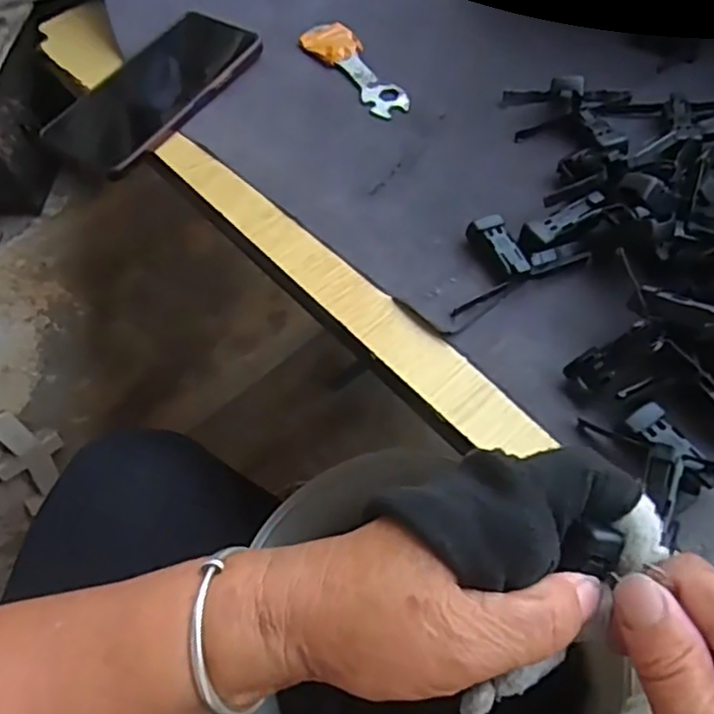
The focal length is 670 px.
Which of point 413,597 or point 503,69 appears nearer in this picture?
point 413,597

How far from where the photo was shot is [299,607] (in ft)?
0.701

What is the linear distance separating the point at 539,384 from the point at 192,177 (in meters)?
0.264

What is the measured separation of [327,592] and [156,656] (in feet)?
0.213

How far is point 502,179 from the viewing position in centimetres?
42.0

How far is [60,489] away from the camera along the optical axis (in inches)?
16.93

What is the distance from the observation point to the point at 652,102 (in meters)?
0.449

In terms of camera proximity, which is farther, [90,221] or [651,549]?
[90,221]

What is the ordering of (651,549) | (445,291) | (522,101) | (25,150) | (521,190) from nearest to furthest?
(651,549)
(445,291)
(521,190)
(522,101)
(25,150)

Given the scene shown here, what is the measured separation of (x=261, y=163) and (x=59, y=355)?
1.155 ft

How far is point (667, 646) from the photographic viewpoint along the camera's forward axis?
20.4 centimetres

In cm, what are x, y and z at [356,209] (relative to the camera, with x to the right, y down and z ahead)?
(0.0, -9.1, 41.7)

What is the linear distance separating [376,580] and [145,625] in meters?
0.085

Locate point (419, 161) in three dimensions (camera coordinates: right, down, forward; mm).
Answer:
(41, -127, 437)

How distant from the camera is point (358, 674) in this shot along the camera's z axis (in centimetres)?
20.5

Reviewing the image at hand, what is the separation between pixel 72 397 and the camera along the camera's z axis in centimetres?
71.9

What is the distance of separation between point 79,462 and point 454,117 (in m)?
0.338

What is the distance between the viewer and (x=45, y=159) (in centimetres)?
58.2

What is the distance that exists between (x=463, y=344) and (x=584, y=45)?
0.279 meters

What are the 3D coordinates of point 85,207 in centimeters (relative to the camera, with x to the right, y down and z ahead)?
(-23.8, -13.1, 59.1)

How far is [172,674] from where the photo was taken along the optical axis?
0.224 meters

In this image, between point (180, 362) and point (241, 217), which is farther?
point (180, 362)

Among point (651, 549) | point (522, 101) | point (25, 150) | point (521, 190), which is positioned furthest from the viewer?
point (25, 150)
